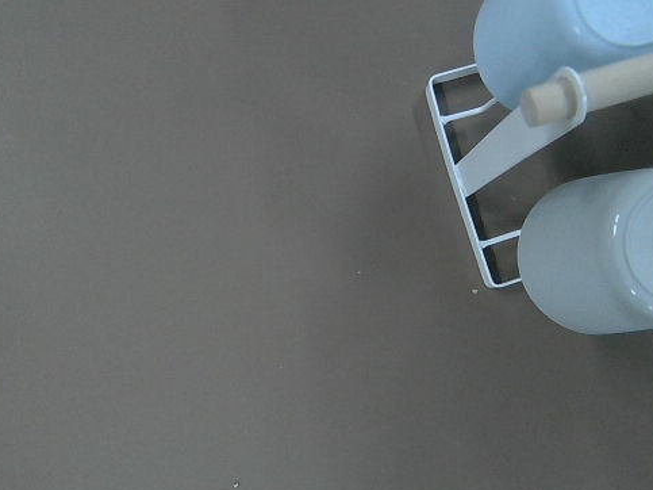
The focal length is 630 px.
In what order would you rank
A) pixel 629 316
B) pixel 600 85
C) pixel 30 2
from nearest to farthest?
pixel 600 85 < pixel 629 316 < pixel 30 2

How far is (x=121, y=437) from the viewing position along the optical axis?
0.37 m

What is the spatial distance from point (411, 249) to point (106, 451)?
218 mm

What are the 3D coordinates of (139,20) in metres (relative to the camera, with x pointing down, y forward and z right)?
(-0.136, 0.390, -0.114)

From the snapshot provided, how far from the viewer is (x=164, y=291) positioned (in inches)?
14.82

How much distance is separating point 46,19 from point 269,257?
7.84 inches

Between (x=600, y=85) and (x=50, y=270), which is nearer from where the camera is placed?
(x=600, y=85)

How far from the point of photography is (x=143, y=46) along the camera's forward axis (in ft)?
1.28

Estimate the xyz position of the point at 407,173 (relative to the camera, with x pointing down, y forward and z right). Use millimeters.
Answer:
(-43, 384, 49)

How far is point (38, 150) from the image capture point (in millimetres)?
383

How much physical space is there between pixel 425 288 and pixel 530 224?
98mm

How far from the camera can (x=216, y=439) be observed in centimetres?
36.9

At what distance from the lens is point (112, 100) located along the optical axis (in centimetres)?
38.6

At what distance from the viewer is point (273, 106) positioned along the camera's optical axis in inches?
15.22

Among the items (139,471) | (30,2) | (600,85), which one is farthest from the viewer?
(30,2)

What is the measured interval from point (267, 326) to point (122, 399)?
0.10 metres

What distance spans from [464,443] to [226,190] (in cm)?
20.8

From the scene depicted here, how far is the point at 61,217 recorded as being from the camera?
14.93 inches

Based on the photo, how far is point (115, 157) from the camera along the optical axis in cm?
38.3

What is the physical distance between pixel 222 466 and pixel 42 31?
0.28 meters

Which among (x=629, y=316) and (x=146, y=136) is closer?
(x=629, y=316)

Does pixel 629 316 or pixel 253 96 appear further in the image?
pixel 253 96

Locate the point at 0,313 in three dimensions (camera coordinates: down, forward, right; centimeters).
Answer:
(4.1, 37.4, -19.4)
